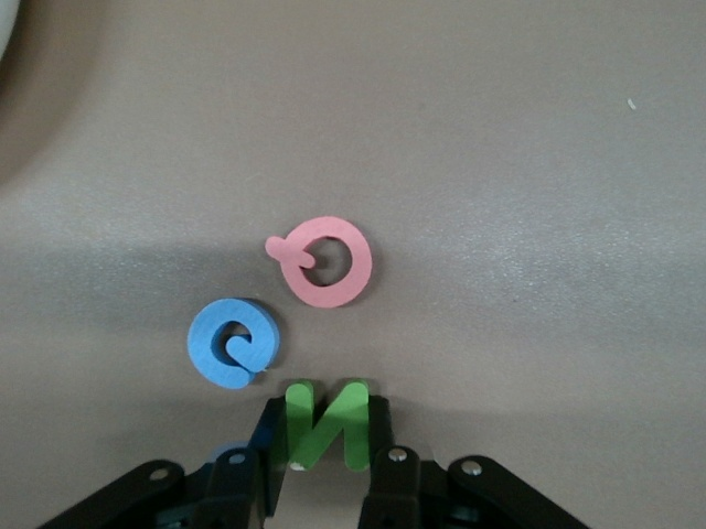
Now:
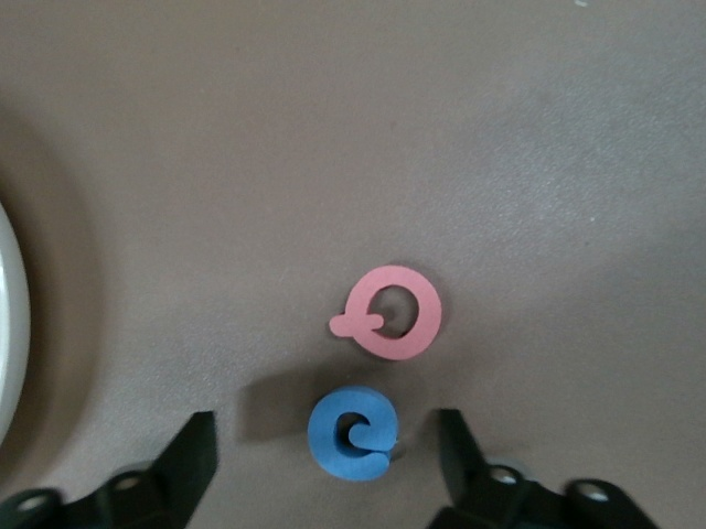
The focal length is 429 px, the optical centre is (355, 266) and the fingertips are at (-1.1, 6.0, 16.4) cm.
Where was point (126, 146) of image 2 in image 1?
out of view
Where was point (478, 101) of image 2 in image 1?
[502, 132]
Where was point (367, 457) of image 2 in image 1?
[233, 368]
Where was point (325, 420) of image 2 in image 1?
[215, 318]
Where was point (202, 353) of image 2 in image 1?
[141, 201]
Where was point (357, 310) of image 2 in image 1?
[297, 242]
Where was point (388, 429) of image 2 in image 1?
[264, 355]
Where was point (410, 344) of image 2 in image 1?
[324, 296]
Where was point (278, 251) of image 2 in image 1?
[260, 153]
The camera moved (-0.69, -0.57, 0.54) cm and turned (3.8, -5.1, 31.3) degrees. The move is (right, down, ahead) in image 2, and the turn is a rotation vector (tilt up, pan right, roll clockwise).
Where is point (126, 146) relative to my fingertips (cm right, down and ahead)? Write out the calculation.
Match in image 1: out of view, so can't triangulate
Estimated depth ≈ 17.2 cm
Right of the camera = (x - centre x) × depth / focal length = (126 - 355) × 17.2 / 429 = -9.2 cm
Down from the camera = (y - centre y) × depth / focal length = (146 - 266) × 17.2 / 429 = -4.8 cm
Offset = (right, down, depth) - fingertips = (-9.2, -4.8, 17.2) - (-1.1, 6.0, 16.4) = (-8.1, -10.8, 0.8) cm
Is that point where the fingertips would close? no
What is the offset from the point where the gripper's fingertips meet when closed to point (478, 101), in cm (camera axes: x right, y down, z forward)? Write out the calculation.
Match in image 1: (502, 132)
Lens distortion: small
With the camera's turn undone = (502, 132) rotated by (-3.8, 5.1, -31.3) degrees = (455, 92)
Parallax in x = 455 - 478 = -23 px
Pixels from centre = 455 - 355 = 100 px
Depth = (focal length × move right - pixels from centre × move ahead) / parallax = (429 × (-0.69) - 100 × 0.54) / (-23) = (-296.01 - 54) / (-23) = -350.01 / (-23) = 15.2 cm
Right of the camera = (x - centre x) × depth / focal length = (478 - 355) × 15.2 / 429 = 4.4 cm
Down from the camera = (y - centre y) × depth / focal length = (101 - 266) × 15.2 / 429 = -5.8 cm
Offset = (right, down, depth) - fingertips = (4.4, -5.8, 15.2) - (-1.1, 6.0, 16.4) = (5.5, -11.8, -1.2) cm
Is that point where the fingertips would close? no
